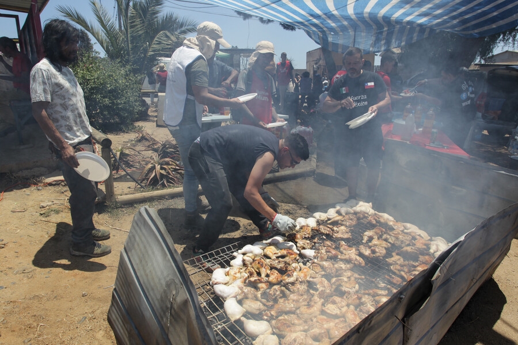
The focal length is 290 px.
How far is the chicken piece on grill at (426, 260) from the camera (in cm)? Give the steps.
Opposite edges: (418, 259), (433, 259)
Real span ≈ 15.3 cm
Span in pixels = 433 − 418 = 15 px
Distance from the camera = focal length × real span ÷ span in pixels = 290 × 15.3 ÷ 15 = 295.8 cm
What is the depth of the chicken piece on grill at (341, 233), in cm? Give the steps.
Opposite edges: (332, 233), (351, 233)
Real span ≈ 21.4 cm
Span in pixels = 351 − 332 = 19 px
Distance from the camera = focal length × real span ÷ span in pixels = 290 × 21.4 ÷ 19 = 326.6 cm
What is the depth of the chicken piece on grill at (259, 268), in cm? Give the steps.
Opposite edges: (253, 259), (268, 274)
Real span ≈ 18.1 cm
Span in pixels = √((268 − 253)² + (274 − 259)²) = 21 px
Distance from the camera = focal length × real span ÷ span in pixels = 290 × 18.1 ÷ 21 = 250.0 cm
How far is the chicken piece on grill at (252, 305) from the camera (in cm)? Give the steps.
Opposite edges: (241, 303), (266, 308)
Real span ≈ 19.6 cm
Span in pixels = √((266 − 241)² + (308 − 303)²) = 25 px
Distance from the camera = focal length × real span ÷ span in pixels = 290 × 19.6 ÷ 25 = 227.4 cm
